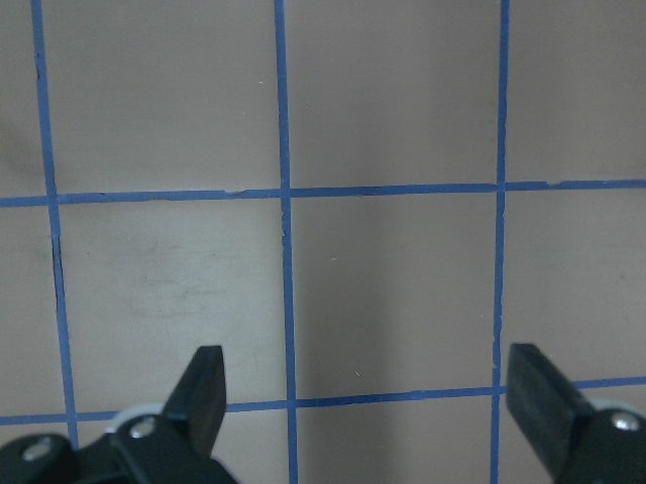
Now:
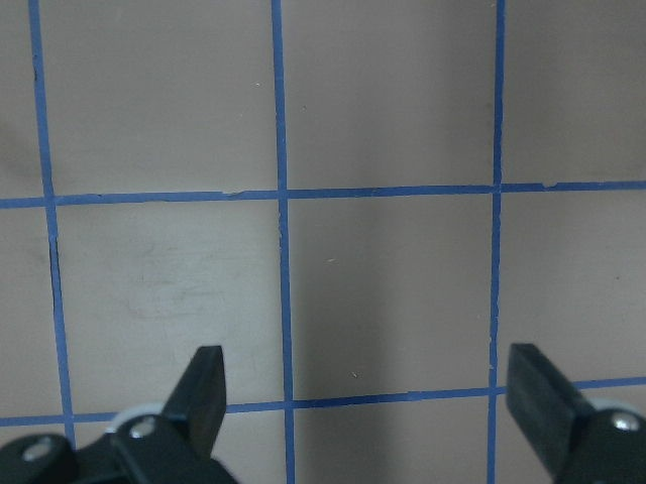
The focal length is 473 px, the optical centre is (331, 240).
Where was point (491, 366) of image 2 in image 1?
[494, 365]
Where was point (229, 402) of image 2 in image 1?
[230, 402]
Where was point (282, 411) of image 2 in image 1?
[284, 411]
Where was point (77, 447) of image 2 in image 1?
[78, 446]
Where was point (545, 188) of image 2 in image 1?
[550, 186]
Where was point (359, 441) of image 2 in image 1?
[362, 440]
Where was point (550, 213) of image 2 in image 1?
[554, 212]
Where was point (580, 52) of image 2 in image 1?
[585, 50]
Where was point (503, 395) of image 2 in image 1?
[504, 395]
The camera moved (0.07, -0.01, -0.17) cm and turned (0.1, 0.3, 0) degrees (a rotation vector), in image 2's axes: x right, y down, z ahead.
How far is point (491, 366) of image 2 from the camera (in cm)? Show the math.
Match in image 1: (494, 365)
Lens distortion: small
With the camera's turn undone = (494, 365) rotated by (-0.1, -0.3, 0) degrees = (491, 366)
Parallax in x = 491 - 491 = 0 px, too small to triangulate
Depth: about 55.6 cm
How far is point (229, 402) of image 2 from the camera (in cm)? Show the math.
Match in image 1: (230, 402)
Lens distortion: small
With the camera's turn undone = (230, 402) rotated by (-0.1, -0.3, 0) degrees = (227, 403)
Parallax in x = 227 - 229 = -2 px, too small to triangulate
Depth: about 53.3 cm
